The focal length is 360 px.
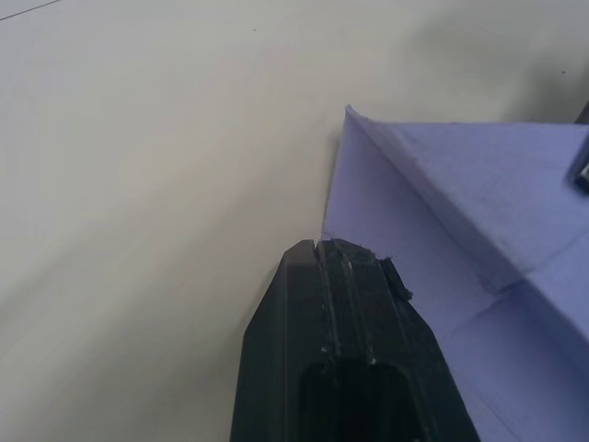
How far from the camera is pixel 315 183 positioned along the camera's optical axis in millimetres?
122

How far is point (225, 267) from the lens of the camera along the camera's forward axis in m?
0.106

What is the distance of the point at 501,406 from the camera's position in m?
0.078

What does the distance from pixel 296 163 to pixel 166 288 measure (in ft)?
0.199

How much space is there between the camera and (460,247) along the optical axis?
0.280 ft

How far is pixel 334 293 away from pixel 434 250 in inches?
1.43

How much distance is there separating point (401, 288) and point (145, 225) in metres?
0.081

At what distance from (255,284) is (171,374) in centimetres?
3.1

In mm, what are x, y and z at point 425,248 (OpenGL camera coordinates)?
(32, -7, -89)

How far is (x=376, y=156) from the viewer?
0.341 ft

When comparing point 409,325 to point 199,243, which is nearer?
point 409,325

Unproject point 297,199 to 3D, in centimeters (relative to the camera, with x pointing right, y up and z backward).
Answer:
(0.1, 0.7, -11.9)

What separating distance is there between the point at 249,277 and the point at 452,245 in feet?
0.180

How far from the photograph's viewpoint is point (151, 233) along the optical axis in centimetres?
11.3

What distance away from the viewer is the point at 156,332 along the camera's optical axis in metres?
0.096

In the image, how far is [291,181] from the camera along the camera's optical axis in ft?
0.406

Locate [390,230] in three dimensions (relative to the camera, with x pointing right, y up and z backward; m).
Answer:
(0.025, -0.003, -0.095)

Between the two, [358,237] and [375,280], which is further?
[358,237]

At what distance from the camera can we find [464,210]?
8.6 cm

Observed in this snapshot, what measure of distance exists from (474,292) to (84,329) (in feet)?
0.325

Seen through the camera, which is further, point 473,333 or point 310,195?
point 310,195
